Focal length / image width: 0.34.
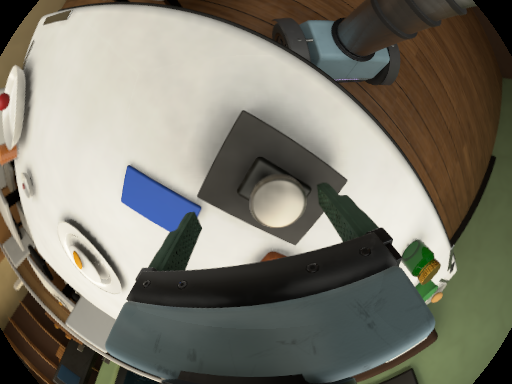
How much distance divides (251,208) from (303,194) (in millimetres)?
43

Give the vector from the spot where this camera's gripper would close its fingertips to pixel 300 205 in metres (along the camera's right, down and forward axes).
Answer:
(0.036, -0.003, -0.012)

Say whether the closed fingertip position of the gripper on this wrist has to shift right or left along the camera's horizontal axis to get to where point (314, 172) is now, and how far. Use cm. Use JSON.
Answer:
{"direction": "right", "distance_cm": 5.8}

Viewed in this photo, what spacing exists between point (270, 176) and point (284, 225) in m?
0.04

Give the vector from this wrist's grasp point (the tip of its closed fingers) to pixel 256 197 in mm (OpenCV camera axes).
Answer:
(0, -10, -16)

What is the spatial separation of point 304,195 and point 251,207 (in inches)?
1.73

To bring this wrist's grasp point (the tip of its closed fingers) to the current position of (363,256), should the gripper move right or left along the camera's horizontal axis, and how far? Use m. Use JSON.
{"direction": "right", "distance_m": 0.038}

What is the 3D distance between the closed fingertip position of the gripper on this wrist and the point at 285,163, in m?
0.05

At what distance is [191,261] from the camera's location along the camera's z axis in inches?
10.93

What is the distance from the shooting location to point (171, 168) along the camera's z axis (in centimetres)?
21.1

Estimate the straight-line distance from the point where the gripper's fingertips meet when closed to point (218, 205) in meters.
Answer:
0.05

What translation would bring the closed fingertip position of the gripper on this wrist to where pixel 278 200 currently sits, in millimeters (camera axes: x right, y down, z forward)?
(18, -7, -14)

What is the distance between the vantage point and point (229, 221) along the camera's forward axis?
0.24 m

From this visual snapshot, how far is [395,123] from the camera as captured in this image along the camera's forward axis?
848mm

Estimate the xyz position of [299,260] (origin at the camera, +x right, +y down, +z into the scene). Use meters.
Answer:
(0.016, 0.025, 0.059)

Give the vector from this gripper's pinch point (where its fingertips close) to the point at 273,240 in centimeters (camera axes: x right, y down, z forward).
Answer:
(2.7, 5.9, 10.5)

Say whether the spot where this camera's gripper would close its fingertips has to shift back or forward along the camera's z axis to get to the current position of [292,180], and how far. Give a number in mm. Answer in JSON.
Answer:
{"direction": "back", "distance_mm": 19}

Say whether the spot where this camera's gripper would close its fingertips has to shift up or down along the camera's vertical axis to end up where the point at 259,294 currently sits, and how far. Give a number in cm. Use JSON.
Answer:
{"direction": "down", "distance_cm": 1.9}

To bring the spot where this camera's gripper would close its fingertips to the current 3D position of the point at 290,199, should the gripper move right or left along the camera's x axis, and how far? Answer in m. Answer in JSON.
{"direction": "right", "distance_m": 0.027}

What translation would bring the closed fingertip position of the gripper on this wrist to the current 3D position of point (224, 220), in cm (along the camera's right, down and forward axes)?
(-4.5, 2.6, 9.0)
